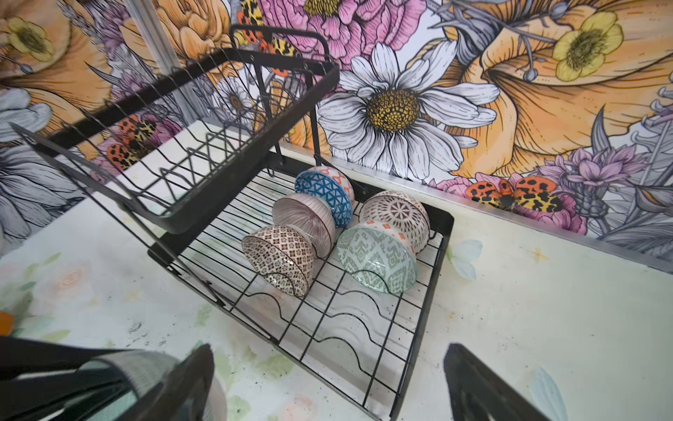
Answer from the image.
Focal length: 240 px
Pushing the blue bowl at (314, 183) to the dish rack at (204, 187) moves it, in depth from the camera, closer
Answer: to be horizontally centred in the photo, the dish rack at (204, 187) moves right.
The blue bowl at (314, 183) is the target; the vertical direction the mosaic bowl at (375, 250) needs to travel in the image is up.
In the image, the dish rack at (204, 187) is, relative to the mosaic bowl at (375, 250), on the left.
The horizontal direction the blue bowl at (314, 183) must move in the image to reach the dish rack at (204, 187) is left.
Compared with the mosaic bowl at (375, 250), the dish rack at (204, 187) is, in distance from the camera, closer.
